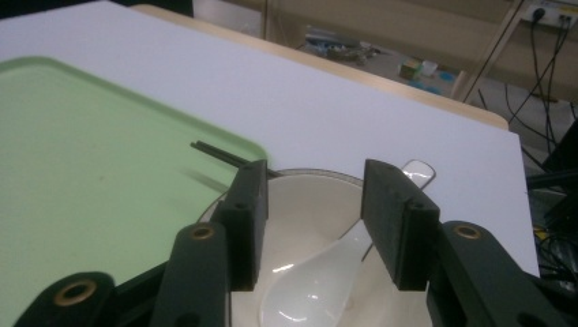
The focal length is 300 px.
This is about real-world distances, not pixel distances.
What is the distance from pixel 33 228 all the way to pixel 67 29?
43.1cm

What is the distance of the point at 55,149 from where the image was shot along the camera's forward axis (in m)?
0.271

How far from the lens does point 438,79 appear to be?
6.832 feet

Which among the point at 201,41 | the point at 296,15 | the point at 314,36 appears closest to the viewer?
the point at 201,41

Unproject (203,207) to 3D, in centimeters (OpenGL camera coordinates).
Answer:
(-6.8, -3.6, -23.9)

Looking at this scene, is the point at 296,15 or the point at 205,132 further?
the point at 296,15

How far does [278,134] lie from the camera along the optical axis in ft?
1.079

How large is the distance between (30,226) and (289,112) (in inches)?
10.44

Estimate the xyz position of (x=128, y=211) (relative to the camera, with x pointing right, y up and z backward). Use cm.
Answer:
(-12.4, -3.8, -22.9)

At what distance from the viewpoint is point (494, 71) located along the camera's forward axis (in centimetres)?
139.3

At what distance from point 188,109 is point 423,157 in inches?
10.69

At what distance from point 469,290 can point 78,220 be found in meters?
0.252

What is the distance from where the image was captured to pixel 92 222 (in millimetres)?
218

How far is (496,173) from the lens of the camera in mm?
319

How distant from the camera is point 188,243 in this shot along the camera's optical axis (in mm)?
64

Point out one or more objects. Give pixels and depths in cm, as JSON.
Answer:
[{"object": "white spoon", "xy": [319, 282], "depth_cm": 19.2}]

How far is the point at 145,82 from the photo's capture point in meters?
0.384

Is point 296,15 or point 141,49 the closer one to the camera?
point 141,49
